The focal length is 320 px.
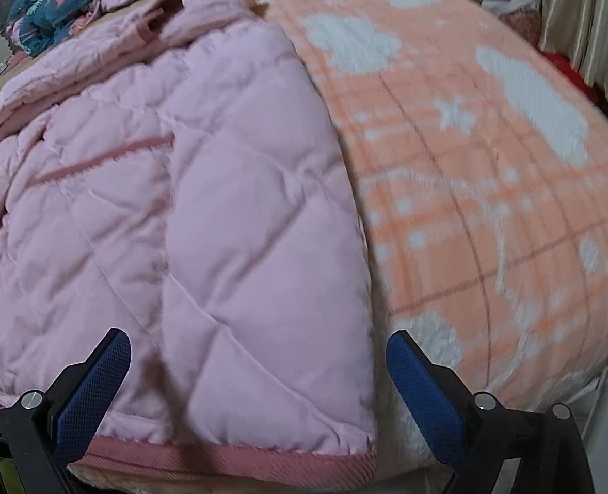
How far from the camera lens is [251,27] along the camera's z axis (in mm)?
252

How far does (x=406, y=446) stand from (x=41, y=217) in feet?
0.83

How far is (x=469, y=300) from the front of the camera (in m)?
0.14

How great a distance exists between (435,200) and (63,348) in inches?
8.30

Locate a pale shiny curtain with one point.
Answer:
(591, 11)

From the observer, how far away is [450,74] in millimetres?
222

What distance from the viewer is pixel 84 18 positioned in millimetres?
765

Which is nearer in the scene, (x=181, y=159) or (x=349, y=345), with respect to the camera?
(x=349, y=345)

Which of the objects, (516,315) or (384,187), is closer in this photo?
(516,315)

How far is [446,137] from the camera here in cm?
18.7

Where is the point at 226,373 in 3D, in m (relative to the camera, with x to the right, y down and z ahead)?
(-0.027, 0.047, 0.107)

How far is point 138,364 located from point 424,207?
0.524 feet

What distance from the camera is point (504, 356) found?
123 millimetres

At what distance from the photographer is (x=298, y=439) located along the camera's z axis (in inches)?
3.60

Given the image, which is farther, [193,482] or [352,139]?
[352,139]

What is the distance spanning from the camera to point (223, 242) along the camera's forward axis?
130 mm

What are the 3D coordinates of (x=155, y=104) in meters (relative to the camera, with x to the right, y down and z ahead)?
(-0.111, -0.111, 0.207)

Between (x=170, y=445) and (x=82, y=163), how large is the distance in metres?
0.20
